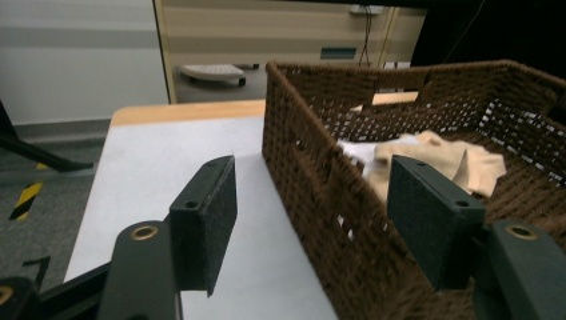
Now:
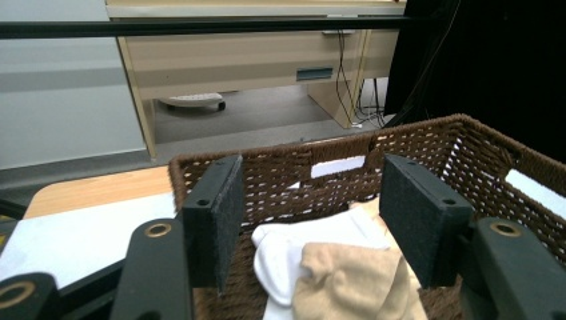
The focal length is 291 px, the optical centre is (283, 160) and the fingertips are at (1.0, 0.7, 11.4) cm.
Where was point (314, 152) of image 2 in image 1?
[380, 77]
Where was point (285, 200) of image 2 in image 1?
[348, 120]
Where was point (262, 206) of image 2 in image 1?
[328, 123]
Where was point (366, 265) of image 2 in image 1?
[435, 156]
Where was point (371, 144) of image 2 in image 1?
[427, 78]
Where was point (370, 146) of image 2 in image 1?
[426, 79]
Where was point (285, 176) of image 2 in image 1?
[351, 97]
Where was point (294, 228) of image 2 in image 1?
[357, 145]
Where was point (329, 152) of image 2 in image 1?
[391, 79]
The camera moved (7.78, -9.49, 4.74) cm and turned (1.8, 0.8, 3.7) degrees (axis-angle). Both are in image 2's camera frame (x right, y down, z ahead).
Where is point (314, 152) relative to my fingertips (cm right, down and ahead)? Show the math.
Same point in image 1: (380, 77)
Lens distortion: small
Without the rotation = (380, 77) rotated by (-1.8, -0.8, -3.7) degrees = (370, 81)
Disparity in y = 81 - 152 = -71 px
Pixels from centre = 81 - 160 = -79 px
Depth = (focal length * move down - pixels from centre * move ahead) / disparity = (291 * (-9.49) - (-79) * 4.74) / (-71) = (-2761.59 - (-374.46)) / (-71) = -2387.13 / (-71) = 33.6 cm
Right of the camera = (x - centre x) * depth / focal length = (314 - 283) * 33.6 / 291 = 3.6 cm
Down from the camera = (y - centre y) * depth / focal length = (152 - 160) * 33.6 / 291 = -0.9 cm
From the fingertips = (right, down, depth) - fingertips = (3.6, -0.9, 33.6) - (1.0, 0.7, 11.4) = (2.6, -1.6, 22.2) cm
Would the fingertips close on that exact spot? no
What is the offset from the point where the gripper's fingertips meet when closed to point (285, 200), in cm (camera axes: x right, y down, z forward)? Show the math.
Same point in image 1: (348, 120)
Lens distortion: small
Without the rotation = (348, 120) rotated by (-1.8, -0.8, -3.7) degrees = (341, 125)
Disparity in y = 125 - 200 = -75 px
Pixels from centre = 125 - 160 = -35 px
Depth = (focal length * move down - pixels from centre * move ahead) / disparity = (291 * (-9.49) - (-35) * 4.74) / (-75) = (-2761.59 - (-165.9)) / (-75) = -2595.69 / (-75) = 34.6 cm
Right of the camera = (x - centre x) * depth / focal length = (285 - 283) * 34.6 / 291 = 0.2 cm
Down from the camera = (y - centre y) * depth / focal length = (200 - 160) * 34.6 / 291 = 4.8 cm
From the fingertips = (right, down, depth) - fingertips = (0.2, 4.8, 34.6) - (1.0, 0.7, 11.4) = (-0.8, 4.1, 23.2) cm
Would the fingertips close on that exact spot? no
